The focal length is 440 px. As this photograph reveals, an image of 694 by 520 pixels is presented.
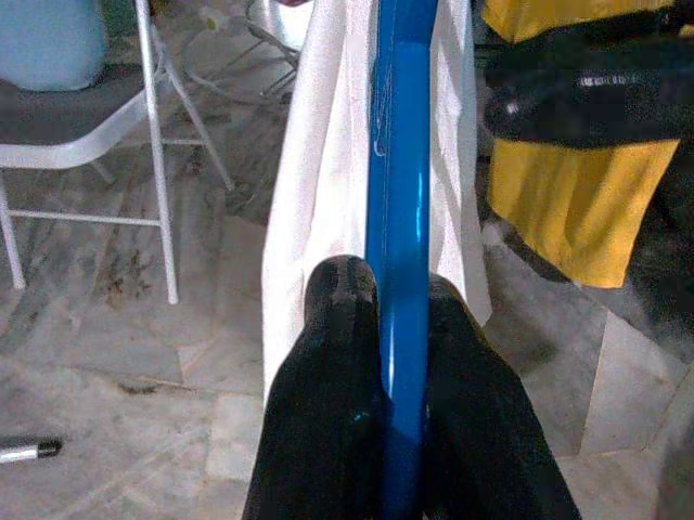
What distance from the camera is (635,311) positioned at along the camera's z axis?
936 mm

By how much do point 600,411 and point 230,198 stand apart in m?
1.00

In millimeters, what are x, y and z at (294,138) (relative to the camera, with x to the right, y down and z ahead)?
(-23, -49, 179)

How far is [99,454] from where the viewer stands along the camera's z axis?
2.576ft

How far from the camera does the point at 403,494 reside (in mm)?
61

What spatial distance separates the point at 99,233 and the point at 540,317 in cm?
110.5

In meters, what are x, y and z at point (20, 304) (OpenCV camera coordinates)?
(-0.765, 0.107, 1.009)

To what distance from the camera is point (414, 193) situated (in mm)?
70

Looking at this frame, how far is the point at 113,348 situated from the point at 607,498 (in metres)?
0.96

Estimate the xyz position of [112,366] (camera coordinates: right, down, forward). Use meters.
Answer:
(-0.490, 0.221, 0.894)

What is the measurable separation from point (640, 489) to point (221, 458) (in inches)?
27.77

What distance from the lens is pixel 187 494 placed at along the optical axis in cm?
73.9

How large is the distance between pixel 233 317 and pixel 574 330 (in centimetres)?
71.9

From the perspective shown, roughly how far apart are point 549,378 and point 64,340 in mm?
1000

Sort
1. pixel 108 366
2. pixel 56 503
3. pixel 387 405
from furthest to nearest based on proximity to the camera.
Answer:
1. pixel 108 366
2. pixel 56 503
3. pixel 387 405

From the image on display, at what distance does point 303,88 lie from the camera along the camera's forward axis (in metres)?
0.17

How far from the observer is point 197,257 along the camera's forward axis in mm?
1079

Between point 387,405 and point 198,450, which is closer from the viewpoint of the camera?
point 387,405

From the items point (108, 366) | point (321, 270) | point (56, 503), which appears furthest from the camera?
point (108, 366)

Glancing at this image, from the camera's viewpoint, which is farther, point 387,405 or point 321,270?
point 321,270

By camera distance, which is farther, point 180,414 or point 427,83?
point 180,414

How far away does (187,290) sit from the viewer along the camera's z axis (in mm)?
1012

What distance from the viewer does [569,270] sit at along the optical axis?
90.1 centimetres
